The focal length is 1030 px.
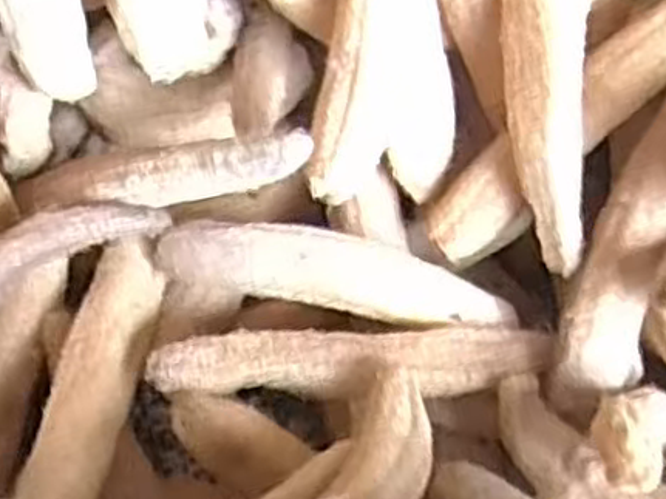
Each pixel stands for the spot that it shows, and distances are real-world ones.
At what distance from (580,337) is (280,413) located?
1.150ft

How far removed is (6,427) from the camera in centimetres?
88.3

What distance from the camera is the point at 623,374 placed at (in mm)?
911

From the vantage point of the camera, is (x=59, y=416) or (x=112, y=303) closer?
(x=59, y=416)

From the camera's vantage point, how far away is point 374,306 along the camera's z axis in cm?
90.9

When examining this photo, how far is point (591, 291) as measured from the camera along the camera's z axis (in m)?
0.91

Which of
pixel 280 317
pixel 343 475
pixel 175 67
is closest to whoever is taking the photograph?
pixel 343 475

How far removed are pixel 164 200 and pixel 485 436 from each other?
0.36m

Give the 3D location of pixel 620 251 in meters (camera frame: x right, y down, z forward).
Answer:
(0.248, 0.001, 0.903)

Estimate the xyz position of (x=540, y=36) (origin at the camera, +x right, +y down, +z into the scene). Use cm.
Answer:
(17.2, -17.7, 86.6)

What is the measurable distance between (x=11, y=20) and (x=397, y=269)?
1.285ft

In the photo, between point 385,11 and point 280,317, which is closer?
point 385,11

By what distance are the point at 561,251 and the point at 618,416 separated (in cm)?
18.0

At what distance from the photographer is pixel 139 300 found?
929 mm

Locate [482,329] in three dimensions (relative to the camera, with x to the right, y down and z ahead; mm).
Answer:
(131, 70, 911)

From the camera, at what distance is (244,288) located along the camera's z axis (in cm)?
92.4

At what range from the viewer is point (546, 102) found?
34.76 inches

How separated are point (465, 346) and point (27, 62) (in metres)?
0.44

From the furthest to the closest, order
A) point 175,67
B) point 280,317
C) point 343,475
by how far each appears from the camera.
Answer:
1. point 280,317
2. point 175,67
3. point 343,475

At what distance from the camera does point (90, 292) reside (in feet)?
2.98

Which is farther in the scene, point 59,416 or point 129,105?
point 129,105

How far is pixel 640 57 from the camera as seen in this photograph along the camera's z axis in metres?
0.95

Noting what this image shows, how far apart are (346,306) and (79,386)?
0.24 metres
